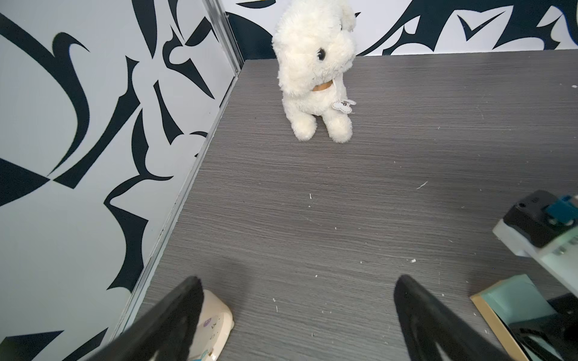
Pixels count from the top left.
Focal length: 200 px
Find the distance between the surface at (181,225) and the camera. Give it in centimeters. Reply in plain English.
Looking through the camera, the surface at (181,225) is about 37.3 cm away.
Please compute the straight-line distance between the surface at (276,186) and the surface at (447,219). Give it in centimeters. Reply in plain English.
Between the surface at (276,186) and the surface at (447,219), the distance is 27.8 cm.
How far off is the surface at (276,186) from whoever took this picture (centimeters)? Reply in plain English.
The surface at (276,186) lies at roughly 37.9 cm from the camera.
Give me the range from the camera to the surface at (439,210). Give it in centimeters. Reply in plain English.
From where the picture was taken, the surface at (439,210) is about 31.4 cm away.
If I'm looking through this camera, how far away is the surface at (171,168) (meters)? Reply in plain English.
Along the camera's viewing axis, the surface at (171,168) is 0.442 m out.
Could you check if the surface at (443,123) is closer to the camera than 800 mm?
yep
